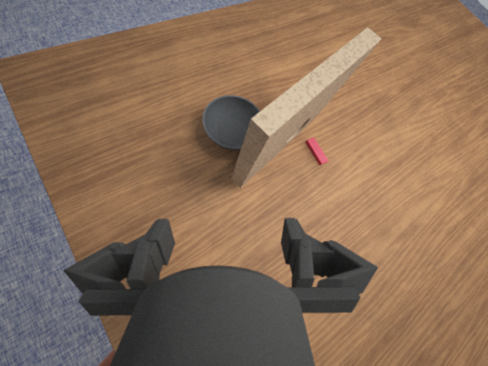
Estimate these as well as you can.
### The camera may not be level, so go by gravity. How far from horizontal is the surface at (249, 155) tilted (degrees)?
90°

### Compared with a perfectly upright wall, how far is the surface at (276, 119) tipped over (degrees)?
90°

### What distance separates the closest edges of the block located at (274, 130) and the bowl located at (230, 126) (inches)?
0.5 inches

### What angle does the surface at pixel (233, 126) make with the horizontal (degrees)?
0°

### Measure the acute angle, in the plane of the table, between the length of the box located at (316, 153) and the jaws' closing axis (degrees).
63°

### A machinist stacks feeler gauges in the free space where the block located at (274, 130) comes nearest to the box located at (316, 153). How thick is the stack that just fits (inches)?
0.7 inches

